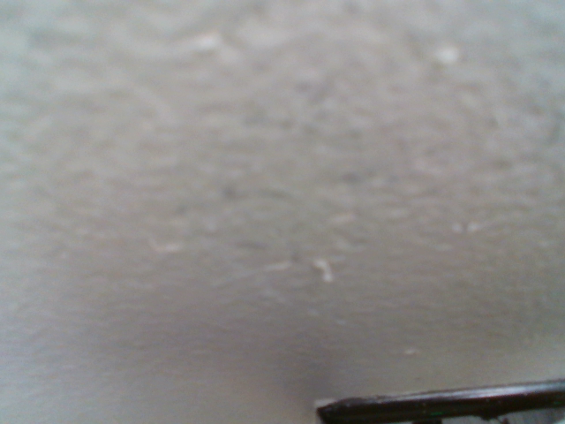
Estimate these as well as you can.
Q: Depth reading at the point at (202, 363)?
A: From where the picture was taken, the point at (202, 363) is about 9.2 cm away.
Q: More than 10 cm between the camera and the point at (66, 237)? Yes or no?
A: No.
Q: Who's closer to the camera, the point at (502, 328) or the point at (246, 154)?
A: Of the two, the point at (502, 328) and the point at (246, 154), the one nearest the camera is the point at (246, 154).
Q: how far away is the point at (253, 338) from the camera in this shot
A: The z-distance from the camera to the point at (253, 338) is 8.3 cm.
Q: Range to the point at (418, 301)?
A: The camera sees the point at (418, 301) at a depth of 7.3 cm.
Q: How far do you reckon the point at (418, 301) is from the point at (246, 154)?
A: Measured point to point, the point at (418, 301) and the point at (246, 154) are 4.1 cm apart.
